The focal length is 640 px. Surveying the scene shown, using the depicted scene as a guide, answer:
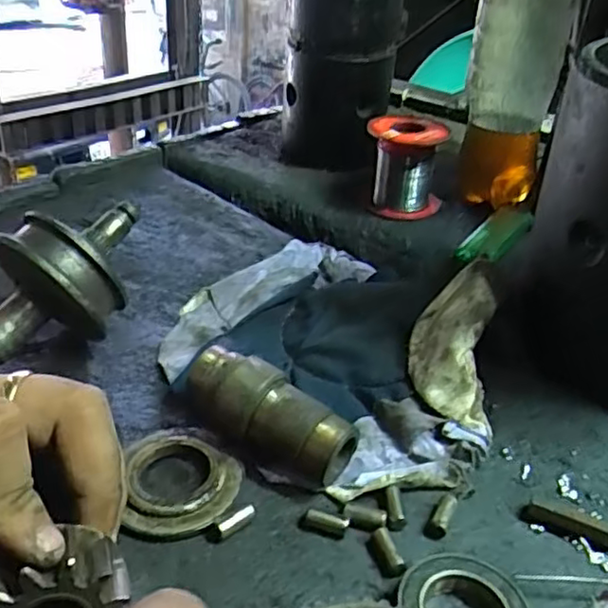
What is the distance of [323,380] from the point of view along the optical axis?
286 millimetres

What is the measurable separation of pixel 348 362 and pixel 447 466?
6.4cm

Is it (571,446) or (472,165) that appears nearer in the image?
(571,446)

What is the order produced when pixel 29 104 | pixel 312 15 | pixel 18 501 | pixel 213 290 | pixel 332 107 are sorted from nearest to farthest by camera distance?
pixel 18 501 → pixel 213 290 → pixel 312 15 → pixel 332 107 → pixel 29 104

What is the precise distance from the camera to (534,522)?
23.5 cm

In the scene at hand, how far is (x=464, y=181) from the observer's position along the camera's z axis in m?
0.433

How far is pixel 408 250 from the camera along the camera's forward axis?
401mm

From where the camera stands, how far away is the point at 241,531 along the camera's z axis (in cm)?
22.6

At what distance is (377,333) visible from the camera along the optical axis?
296 millimetres

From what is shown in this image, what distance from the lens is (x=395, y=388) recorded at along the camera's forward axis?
0.926 feet

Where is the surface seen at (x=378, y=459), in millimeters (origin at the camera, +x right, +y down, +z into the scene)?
(29, 62, 254)

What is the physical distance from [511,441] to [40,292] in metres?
0.214

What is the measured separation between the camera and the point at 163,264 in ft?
1.210

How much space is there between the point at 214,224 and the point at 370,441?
0.662ft

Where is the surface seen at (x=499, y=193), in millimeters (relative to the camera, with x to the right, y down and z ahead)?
(132, -74, 435)

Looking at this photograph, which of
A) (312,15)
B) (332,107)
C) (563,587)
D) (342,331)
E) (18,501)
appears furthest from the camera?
(332,107)

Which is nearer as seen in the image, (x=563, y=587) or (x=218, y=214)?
(x=563, y=587)

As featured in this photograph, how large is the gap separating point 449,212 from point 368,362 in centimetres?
18.7

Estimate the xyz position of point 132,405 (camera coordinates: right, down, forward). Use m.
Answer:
(-0.075, 0.044, 0.281)

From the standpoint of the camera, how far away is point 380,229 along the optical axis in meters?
0.414

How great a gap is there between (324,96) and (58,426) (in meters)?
0.338

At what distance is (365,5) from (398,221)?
139 mm

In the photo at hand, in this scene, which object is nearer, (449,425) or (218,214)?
(449,425)
